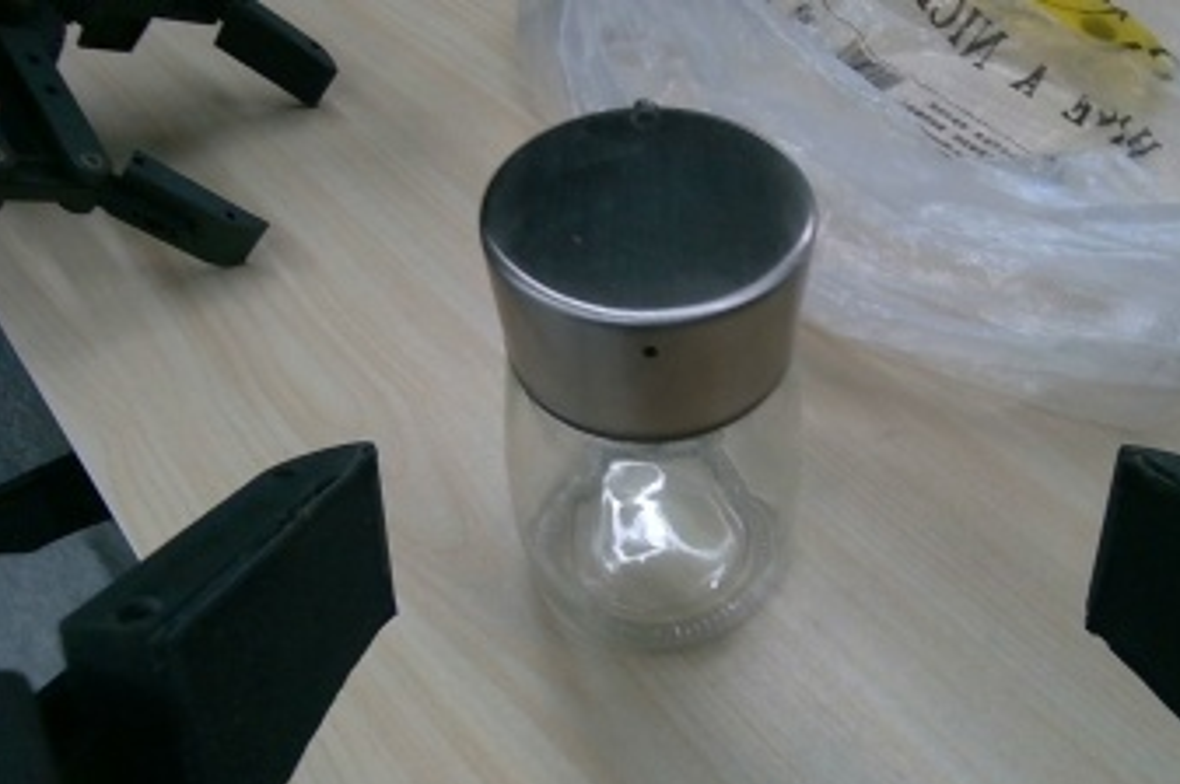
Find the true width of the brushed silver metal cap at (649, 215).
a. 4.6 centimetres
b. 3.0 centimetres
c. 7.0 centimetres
a
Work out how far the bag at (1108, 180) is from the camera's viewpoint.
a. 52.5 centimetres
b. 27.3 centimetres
b
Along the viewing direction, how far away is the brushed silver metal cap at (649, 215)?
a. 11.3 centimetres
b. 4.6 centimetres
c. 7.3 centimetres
a
